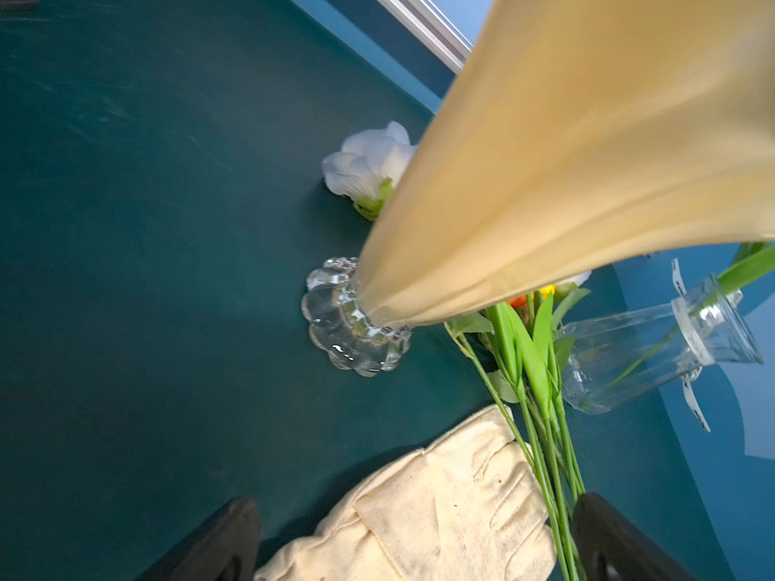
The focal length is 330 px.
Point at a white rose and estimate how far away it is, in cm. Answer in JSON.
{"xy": [366, 161], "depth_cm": 23.8}
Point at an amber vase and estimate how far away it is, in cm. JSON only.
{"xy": [613, 166], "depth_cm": 9.3}
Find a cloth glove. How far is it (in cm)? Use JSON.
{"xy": [438, 512], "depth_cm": 22.0}
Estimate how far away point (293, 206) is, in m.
0.243
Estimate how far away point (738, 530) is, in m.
0.568
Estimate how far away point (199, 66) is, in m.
0.236
